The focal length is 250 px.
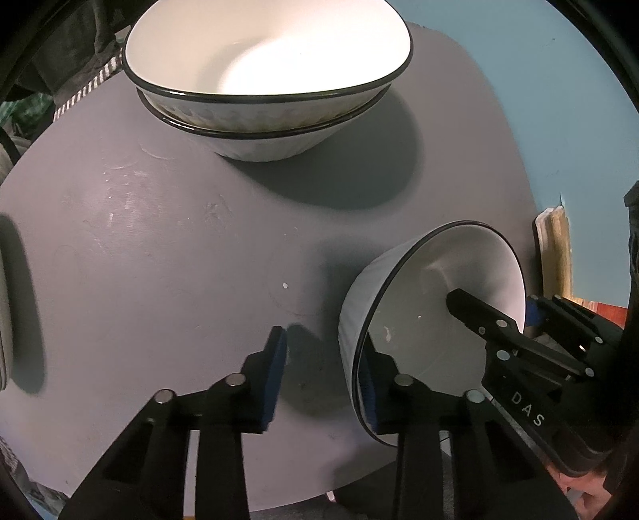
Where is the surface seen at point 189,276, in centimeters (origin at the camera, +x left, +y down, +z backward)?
(6.6, 0.3, -11.6)

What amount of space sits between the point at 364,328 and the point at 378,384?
0.072ft

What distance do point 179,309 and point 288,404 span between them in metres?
0.083

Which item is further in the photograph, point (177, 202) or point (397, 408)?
point (177, 202)

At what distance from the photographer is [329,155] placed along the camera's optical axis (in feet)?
0.413

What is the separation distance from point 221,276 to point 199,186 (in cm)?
4.9

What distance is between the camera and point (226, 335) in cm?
12.2

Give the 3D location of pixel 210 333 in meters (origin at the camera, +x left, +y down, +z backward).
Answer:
(0.057, 0.034, -0.119)

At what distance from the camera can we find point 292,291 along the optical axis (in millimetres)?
127

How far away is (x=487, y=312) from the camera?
0.114 meters

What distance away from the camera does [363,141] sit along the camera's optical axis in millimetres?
129

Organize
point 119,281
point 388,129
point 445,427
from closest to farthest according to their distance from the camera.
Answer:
point 445,427, point 119,281, point 388,129

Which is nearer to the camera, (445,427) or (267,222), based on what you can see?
(445,427)

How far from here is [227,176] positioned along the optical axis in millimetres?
116

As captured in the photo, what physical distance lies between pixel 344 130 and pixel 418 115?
0.062 meters

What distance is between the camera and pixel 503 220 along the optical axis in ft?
0.520

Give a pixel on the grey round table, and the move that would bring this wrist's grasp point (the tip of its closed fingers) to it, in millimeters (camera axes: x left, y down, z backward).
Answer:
(160, 240), offset (83, -51, 20)

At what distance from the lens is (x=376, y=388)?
0.242ft
